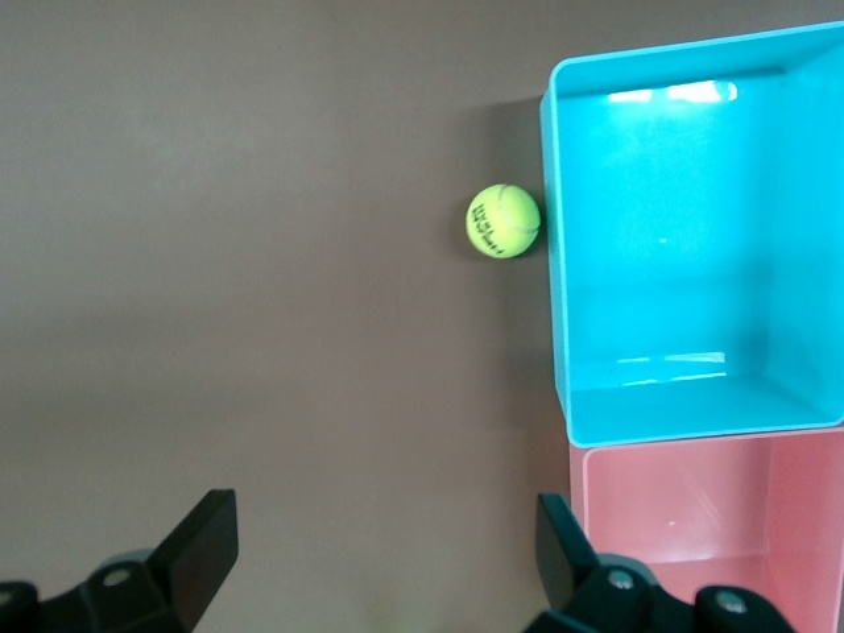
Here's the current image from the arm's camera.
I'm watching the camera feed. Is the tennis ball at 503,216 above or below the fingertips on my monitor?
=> above
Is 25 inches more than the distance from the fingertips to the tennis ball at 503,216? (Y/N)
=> Y
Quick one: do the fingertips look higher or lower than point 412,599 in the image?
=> higher
